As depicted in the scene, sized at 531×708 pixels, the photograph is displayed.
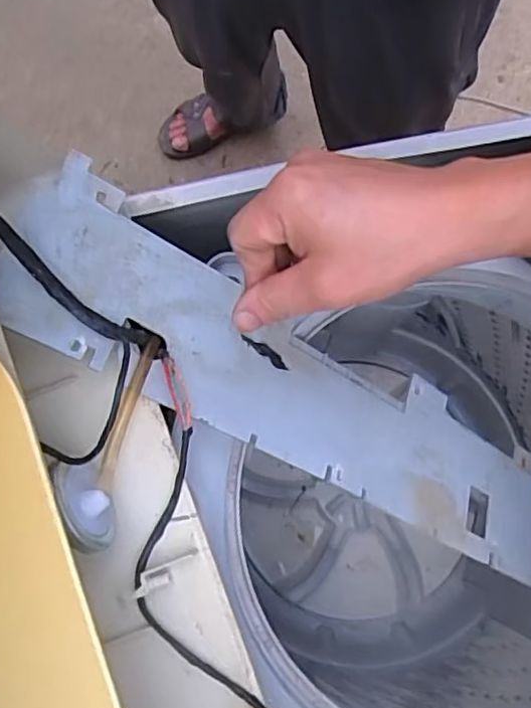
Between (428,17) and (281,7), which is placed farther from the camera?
(281,7)

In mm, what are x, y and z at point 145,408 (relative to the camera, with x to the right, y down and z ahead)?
(-74, 34, 407)

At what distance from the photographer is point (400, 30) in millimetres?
544

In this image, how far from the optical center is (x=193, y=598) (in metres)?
0.395

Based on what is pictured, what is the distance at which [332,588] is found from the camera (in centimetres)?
84.8

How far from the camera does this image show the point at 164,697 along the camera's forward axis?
0.391 meters

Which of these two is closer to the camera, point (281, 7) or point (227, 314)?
point (227, 314)

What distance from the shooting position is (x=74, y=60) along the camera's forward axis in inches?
53.63

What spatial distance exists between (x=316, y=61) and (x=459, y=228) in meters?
0.404

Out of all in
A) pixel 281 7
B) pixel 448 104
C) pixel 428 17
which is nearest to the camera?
pixel 428 17

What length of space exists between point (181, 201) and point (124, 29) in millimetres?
1165

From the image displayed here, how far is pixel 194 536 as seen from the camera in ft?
1.308

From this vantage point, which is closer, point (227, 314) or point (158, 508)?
point (158, 508)

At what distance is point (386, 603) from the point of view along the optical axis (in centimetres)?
84.6

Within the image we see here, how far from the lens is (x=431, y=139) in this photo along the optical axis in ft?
1.552

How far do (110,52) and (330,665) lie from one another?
1.254 metres

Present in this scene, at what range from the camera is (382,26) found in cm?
54.6

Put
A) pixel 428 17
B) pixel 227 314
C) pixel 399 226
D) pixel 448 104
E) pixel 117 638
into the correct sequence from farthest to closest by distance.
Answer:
1. pixel 448 104
2. pixel 428 17
3. pixel 227 314
4. pixel 117 638
5. pixel 399 226

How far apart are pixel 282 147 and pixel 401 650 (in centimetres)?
95.1

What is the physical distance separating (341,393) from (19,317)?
228 millimetres

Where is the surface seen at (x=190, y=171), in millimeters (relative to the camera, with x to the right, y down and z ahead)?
(-151, -369, 1318)

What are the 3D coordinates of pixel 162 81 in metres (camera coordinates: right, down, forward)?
(-0.218, -0.576, 1.377)

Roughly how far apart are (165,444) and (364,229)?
0.619ft
